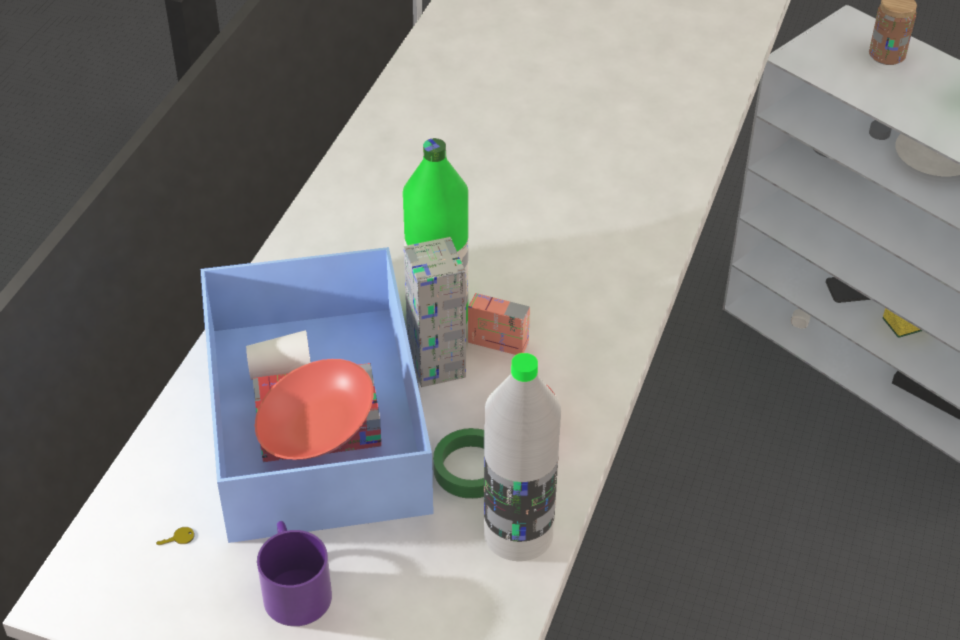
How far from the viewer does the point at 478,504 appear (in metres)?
1.948

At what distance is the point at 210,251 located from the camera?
8.414ft

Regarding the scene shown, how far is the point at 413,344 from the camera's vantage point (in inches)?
81.91

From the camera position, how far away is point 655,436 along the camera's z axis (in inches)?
125.86

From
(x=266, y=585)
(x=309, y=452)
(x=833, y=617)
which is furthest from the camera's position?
(x=833, y=617)

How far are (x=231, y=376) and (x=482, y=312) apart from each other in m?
0.358

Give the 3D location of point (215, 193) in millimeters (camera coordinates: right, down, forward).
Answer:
(-439, -210, 2527)

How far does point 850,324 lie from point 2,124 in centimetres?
220.8

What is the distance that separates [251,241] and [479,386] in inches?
30.82

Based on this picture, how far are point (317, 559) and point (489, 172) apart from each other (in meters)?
0.812

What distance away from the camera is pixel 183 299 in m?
2.509

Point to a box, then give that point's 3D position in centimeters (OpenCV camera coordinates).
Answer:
(436,311), at (-5.7, -1.1, 199.8)

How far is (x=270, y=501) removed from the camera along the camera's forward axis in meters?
1.861

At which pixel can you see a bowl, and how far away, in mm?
(314, 409), 1960 mm

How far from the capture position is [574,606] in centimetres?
289.3

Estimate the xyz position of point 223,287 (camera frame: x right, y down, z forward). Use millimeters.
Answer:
(-356, -45, 2109)

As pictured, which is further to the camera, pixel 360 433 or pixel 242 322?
pixel 242 322

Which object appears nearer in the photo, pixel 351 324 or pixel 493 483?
pixel 493 483

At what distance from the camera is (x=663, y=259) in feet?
7.479
